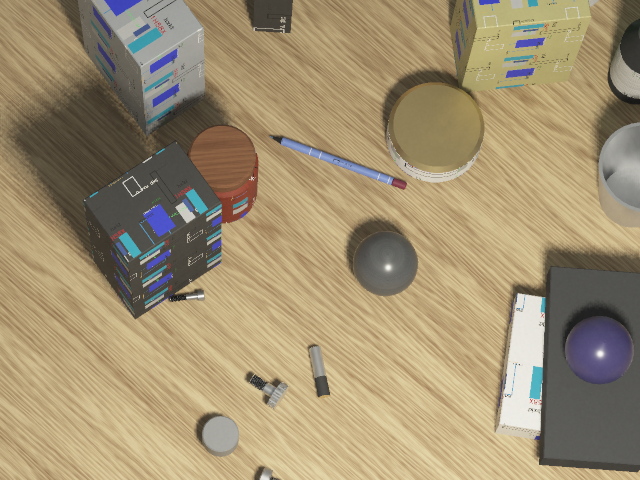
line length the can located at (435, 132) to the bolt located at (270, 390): 0.27 meters
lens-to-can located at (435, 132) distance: 2.06 meters
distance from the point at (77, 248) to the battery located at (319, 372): 0.24 meters
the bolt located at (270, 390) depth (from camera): 2.00 meters
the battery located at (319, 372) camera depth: 2.01 meters
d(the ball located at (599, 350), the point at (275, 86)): 0.40 meters
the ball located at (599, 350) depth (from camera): 1.91 meters
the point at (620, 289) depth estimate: 1.99 meters
